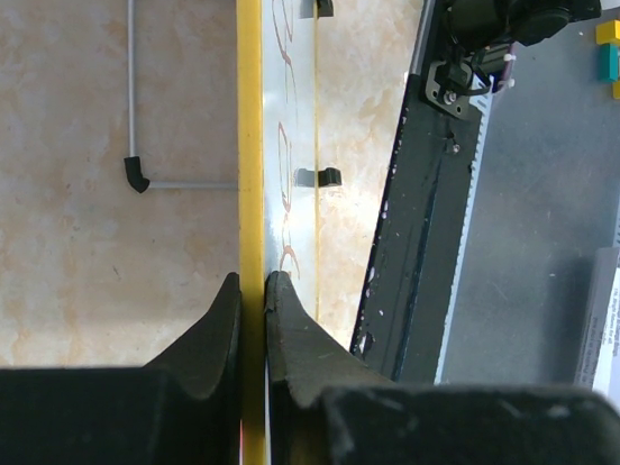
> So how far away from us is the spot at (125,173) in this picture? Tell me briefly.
325 mm from the camera.
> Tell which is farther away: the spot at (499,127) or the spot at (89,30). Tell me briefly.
That would be the spot at (499,127).
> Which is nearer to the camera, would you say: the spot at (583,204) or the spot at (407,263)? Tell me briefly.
The spot at (407,263) is closer to the camera.
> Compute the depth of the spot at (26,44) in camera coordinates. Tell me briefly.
284 mm from the camera.
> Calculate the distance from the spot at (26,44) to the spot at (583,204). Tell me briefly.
That's roughly 710 mm.
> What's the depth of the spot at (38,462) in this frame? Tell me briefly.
The camera is 29 mm from the spot at (38,462).
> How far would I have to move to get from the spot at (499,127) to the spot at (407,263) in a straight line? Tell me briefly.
I'd say 219 mm.
